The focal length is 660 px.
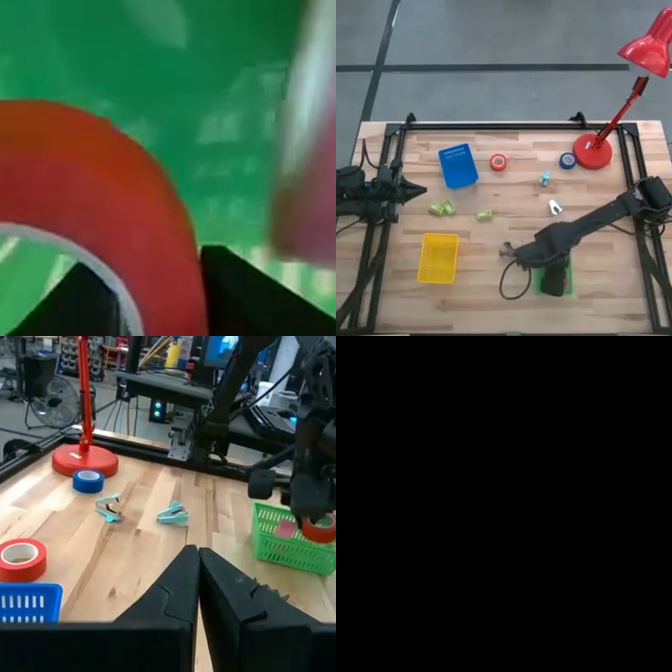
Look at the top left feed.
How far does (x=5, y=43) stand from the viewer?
0.504ft

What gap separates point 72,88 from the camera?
0.524ft

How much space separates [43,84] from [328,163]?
0.084 metres

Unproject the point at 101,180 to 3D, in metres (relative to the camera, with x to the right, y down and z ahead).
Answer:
(-0.009, 0.002, 0.082)

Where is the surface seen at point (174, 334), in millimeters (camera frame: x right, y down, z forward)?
(1, 22, 88)

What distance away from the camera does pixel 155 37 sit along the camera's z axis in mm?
150

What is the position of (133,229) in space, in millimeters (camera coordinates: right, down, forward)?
(-5, 8, 84)

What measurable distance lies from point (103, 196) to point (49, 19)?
80 mm

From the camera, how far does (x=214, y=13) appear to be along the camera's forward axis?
14.5 centimetres

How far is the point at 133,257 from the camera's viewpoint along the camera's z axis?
8.5 cm

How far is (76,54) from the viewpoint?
0.155m

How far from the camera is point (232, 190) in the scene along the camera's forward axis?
0.169 metres

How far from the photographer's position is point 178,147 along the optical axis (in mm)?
166

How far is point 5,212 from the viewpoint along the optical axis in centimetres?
8.1
